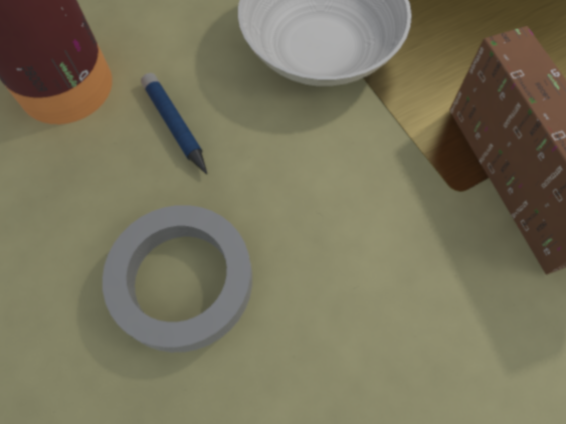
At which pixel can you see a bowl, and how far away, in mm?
(324, 21), 515 mm

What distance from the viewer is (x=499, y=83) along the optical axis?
38.9 cm

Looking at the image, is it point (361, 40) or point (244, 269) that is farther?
point (361, 40)

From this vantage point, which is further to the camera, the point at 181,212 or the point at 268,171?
the point at 268,171

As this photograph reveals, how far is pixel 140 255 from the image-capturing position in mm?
410

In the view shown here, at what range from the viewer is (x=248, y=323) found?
0.397 m

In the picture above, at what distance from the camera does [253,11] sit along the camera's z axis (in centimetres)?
48.5

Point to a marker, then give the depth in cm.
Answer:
[174,121], 45.6 cm

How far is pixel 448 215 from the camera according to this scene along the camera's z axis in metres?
0.433

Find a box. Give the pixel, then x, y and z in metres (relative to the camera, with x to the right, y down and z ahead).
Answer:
(547, 154), at (0.187, -0.041, 0.361)

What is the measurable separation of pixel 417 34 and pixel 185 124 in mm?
249

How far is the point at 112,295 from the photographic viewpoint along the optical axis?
383 mm

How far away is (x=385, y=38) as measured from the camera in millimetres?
483

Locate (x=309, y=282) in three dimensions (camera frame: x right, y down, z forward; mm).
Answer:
(21, 57, 410)

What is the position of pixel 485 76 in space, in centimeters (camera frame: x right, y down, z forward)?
(16.0, -10.7, 40.3)

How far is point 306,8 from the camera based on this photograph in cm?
51.7

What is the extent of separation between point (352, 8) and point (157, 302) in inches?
13.36

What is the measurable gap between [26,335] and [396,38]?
0.398m

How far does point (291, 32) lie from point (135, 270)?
27.6cm
